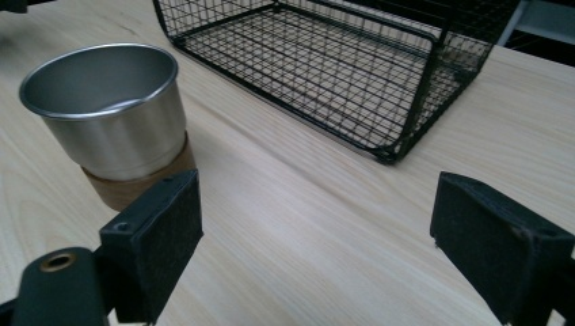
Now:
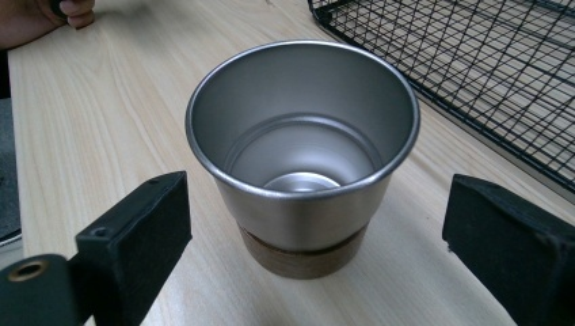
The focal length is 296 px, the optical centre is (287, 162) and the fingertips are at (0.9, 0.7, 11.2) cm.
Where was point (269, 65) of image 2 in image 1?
[97, 61]
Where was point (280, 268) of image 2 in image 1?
[121, 202]
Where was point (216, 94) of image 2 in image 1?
[51, 80]
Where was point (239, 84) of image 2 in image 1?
[72, 75]
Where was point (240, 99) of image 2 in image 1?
[78, 87]
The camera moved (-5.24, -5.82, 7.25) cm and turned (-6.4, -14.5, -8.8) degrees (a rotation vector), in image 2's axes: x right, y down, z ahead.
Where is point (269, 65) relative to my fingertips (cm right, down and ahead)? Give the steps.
Same point in image 1: (97, 61)
Lens distortion: small
Without the rotation = (97, 61) rotated by (6.4, 14.5, 8.8) degrees = (201, 15)
Parallax in x = 201 - 269 = -68 px
Pixels from centre = 201 - 287 = -86 px
Depth = (focal length * move right - pixels from centre * move ahead) / parallax = (296 * (-5.24) - (-86) * 7.25) / (-68) = (-1551.04 - (-623.5)) / (-68) = -927.54 / (-68) = 13.6 cm
Right of the camera = (x - centre x) * depth / focal length = (269 - 287) * 13.6 / 296 = -0.8 cm
Down from the camera = (y - centre y) * depth / focal length = (65 - 162) * 13.6 / 296 = -4.5 cm
From the fingertips = (right, down, depth) - fingertips = (-0.8, -4.5, 13.6) - (0.9, 0.7, 11.2) = (-1.7, -5.2, 2.4) cm
Between the fingers? no
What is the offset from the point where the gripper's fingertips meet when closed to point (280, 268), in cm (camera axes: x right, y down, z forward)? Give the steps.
Same point in image 1: (121, 202)
Lens distortion: small
Without the rotation = (121, 202) rotated by (6.4, 14.5, 8.8) degrees = (208, 149)
Parallax in y = 149 - 268 = -119 px
Pixels from centre = 149 - 162 = -13 px
Depth = (focal length * move down - pixels from centre * move ahead) / parallax = (296 * (-5.82) - (-13) * 7.25) / (-119) = (-1722.72 - (-94.25)) / (-119) = -1628.47 / (-119) = 13.7 cm
Right of the camera = (x - centre x) * depth / focal length = (280 - 287) * 13.7 / 296 = -0.3 cm
Down from the camera = (y - centre y) * depth / focal length = (268 - 162) * 13.7 / 296 = 4.9 cm
From the fingertips = (right, down, depth) - fingertips = (-0.3, 4.9, 13.7) - (0.9, 0.7, 11.2) = (-1.2, 4.2, 2.5) cm
Between the fingers? no
